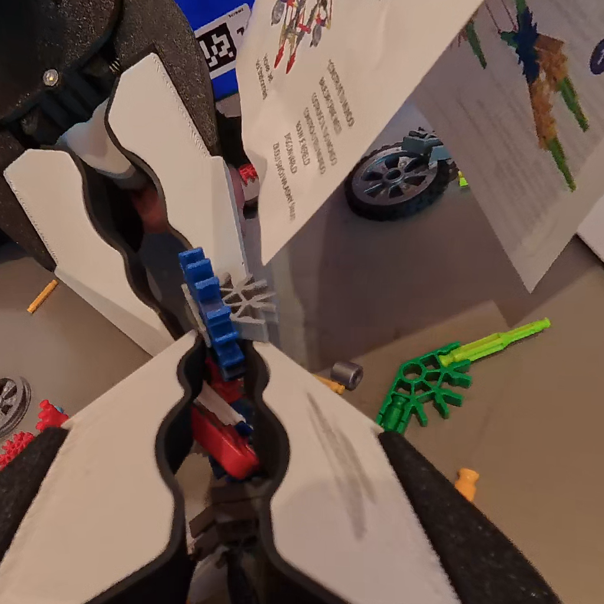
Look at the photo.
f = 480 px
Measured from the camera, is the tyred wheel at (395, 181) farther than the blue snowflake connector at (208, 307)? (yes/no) Yes.
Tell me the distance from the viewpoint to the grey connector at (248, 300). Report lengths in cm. The depth is 14.1 centimeters.
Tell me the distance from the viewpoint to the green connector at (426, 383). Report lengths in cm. The camera is 17.5 centimeters from the green connector at (426, 383).
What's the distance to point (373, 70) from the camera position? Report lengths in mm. Roughly 109 millimeters from the viewpoint.
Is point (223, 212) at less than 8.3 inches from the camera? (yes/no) Yes.
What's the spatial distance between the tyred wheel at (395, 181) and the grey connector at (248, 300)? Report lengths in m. Straight line: 0.130 meters.
